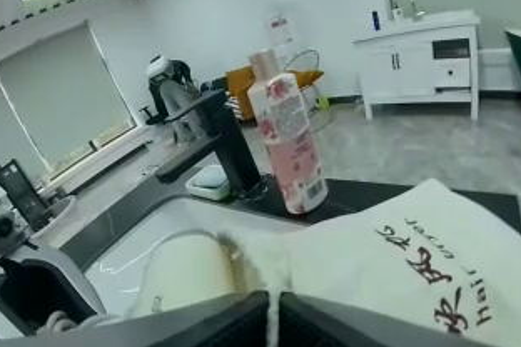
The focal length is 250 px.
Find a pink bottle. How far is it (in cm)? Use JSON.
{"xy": [276, 97], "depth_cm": 27.1}
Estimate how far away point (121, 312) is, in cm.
31.4
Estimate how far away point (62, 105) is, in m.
3.38
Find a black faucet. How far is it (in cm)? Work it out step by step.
Location: (224, 139)
Endpoints: (155, 174), (242, 136)
Size in the image = √((242 - 155)² + (174 - 136)²) = 95 px
Physical size ≈ 14.6 cm
Depth = focal length × physical size / size in the image = 250 × 14.6 / 95 = 38.4 cm
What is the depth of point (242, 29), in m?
3.05
